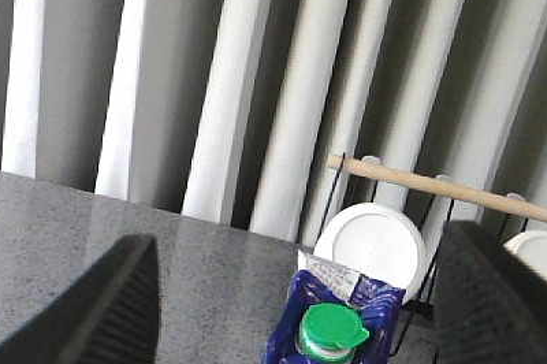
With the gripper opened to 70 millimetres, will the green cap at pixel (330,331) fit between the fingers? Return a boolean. true
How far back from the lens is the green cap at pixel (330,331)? 341 millimetres
